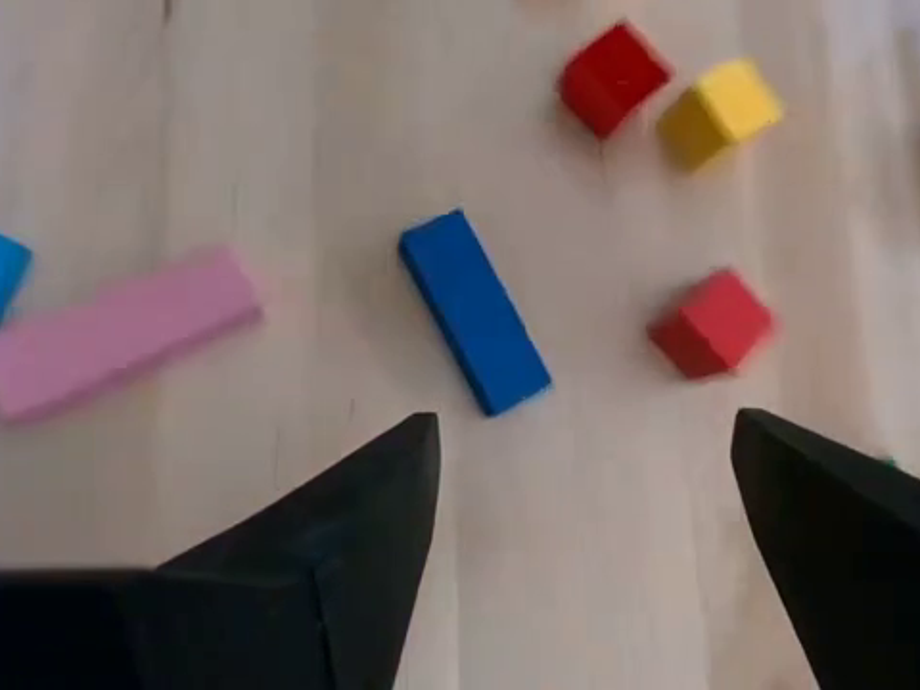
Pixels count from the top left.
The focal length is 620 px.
1. Which direction, right or left, would you tug the pink bar at pixel (114, 330) to get it nearer the middle of the image? Return JSON.
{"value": "right"}
2. If you sort the pink bar at pixel (114, 330) and the blue bar at pixel (470, 313) by x ascending, which is at index 0, the pink bar at pixel (114, 330) or the blue bar at pixel (470, 313)? Return JSON.
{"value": "the pink bar"}
3. If you average the pixel positions of the yellow cube at pixel (721, 110) and the blue bar at pixel (470, 313), is the result to the right or left of the yellow cube at pixel (721, 110)? Return JSON.
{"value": "left"}
4. Suppose the gripper picks items starting from the bottom of the frame and working up. Which of the pink bar at pixel (114, 330) or the yellow cube at pixel (721, 110) does it pick first? Return JSON.
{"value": "the pink bar"}
